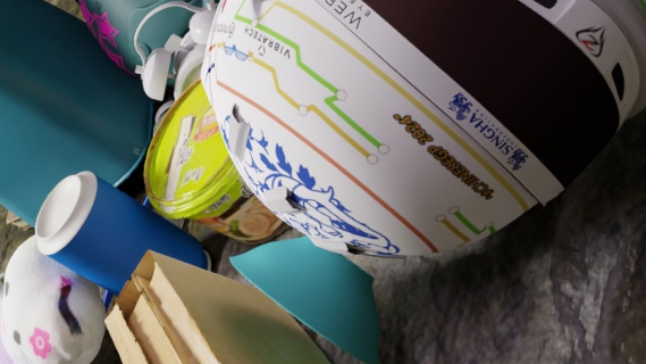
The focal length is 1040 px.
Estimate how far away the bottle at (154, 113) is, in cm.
112.2
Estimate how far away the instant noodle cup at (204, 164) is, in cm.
89.4
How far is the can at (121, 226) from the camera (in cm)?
90.7
